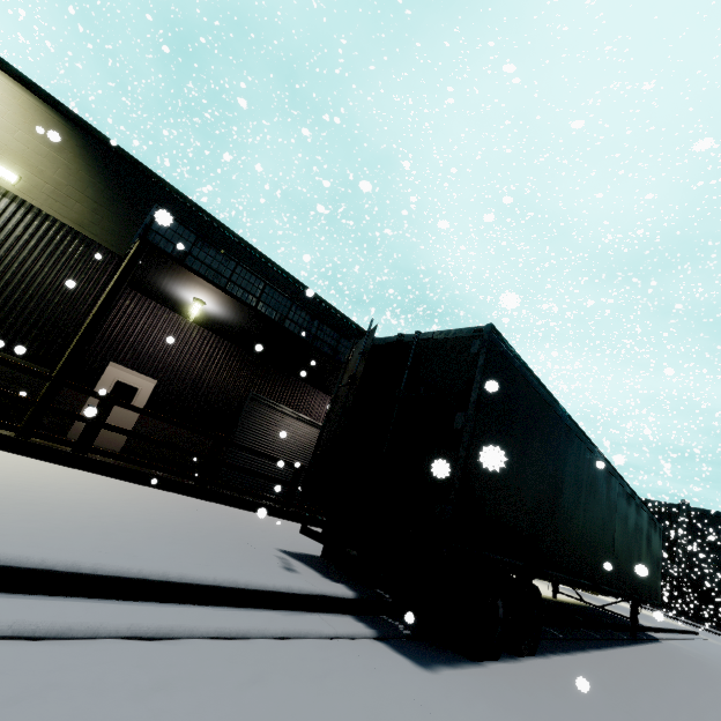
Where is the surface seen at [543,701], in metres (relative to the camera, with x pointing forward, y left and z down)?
(3.75, -1.86, 3.48)

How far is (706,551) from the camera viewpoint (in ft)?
180

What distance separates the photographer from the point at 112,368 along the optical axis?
11779 millimetres

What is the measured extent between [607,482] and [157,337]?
45.3 ft

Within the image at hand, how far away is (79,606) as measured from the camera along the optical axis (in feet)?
8.15

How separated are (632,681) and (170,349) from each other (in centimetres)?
1412

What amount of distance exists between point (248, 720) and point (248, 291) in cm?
1226

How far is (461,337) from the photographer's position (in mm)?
5134

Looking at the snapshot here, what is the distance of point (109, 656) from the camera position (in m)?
2.20

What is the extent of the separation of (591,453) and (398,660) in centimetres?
635

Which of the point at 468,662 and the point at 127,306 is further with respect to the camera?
the point at 127,306

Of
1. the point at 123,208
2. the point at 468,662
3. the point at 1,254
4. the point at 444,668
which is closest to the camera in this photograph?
the point at 444,668

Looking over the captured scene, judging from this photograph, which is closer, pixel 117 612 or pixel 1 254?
pixel 117 612

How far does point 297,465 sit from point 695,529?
74853 mm

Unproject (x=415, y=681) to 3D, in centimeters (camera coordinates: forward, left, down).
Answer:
(325, -48, 283)

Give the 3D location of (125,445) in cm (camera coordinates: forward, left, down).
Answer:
(1181, 752, 272)

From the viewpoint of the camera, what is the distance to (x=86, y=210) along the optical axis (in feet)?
32.2

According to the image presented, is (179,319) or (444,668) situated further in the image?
(179,319)

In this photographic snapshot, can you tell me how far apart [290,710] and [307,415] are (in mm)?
14472

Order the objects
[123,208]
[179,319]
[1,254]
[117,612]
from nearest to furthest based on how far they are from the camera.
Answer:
[117,612], [1,254], [123,208], [179,319]

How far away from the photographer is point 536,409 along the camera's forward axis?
231 inches

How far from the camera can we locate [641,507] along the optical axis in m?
11.5

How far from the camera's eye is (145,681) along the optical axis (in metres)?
2.08
